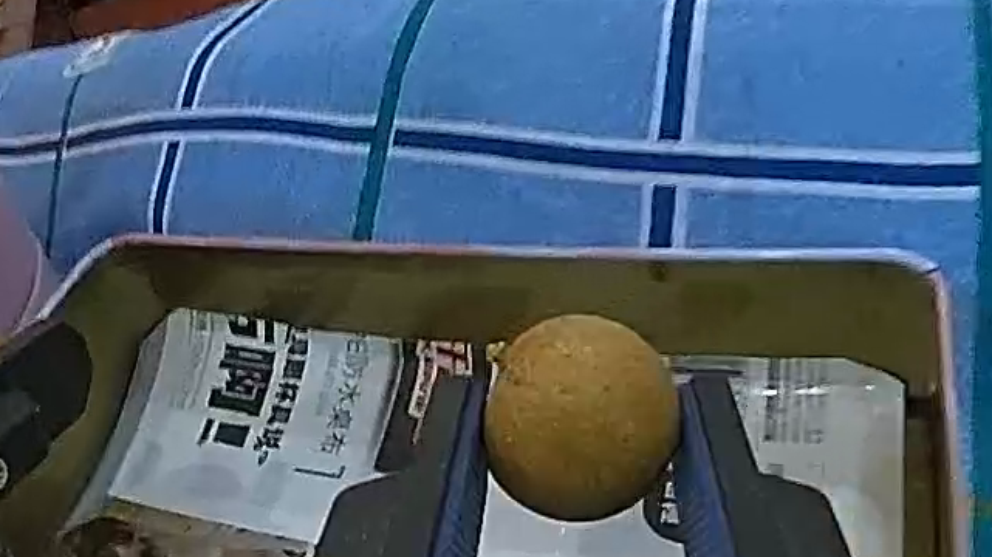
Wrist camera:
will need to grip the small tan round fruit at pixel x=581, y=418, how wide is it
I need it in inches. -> around 0.9 inches
